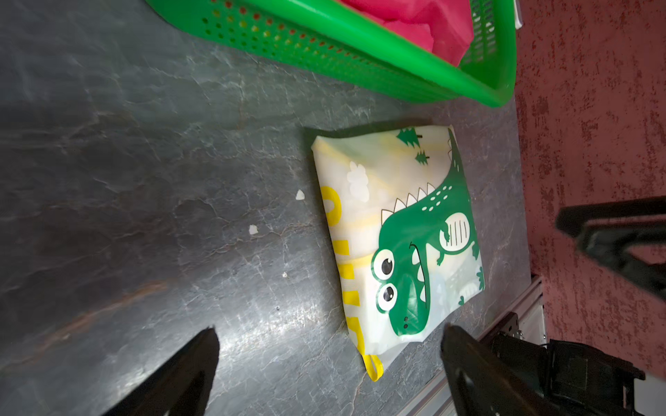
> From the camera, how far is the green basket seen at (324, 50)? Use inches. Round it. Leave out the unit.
7
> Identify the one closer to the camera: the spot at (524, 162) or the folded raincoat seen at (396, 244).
folded raincoat seen at (396, 244)
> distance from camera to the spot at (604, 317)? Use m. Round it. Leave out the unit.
0.51
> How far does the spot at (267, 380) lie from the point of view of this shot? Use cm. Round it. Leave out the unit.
18
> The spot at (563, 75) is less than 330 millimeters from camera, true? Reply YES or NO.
NO.
